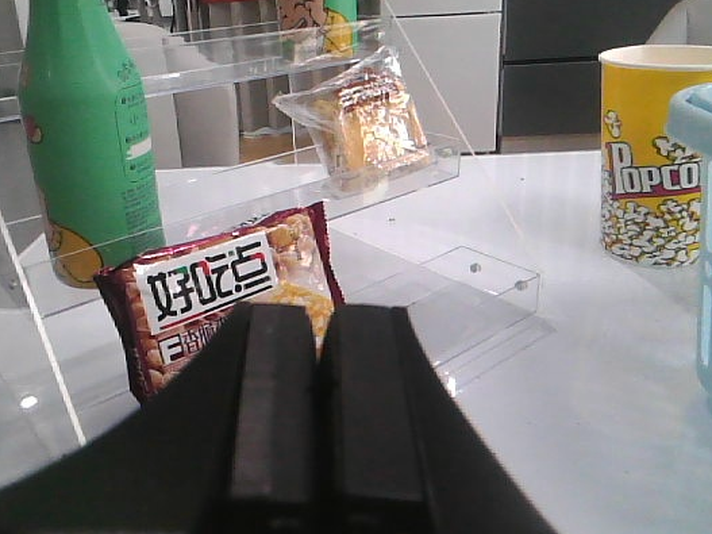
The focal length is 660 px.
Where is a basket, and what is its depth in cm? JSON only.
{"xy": [708, 115], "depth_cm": 32.9}
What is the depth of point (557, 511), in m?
0.338
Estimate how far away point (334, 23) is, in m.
0.529
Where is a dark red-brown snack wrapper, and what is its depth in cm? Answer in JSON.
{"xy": [172, 295], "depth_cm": 34.8}
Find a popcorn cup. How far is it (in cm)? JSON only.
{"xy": [651, 176], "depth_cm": 55.1}
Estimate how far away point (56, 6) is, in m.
0.337
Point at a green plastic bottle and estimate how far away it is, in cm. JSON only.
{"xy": [81, 85], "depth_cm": 34.3}
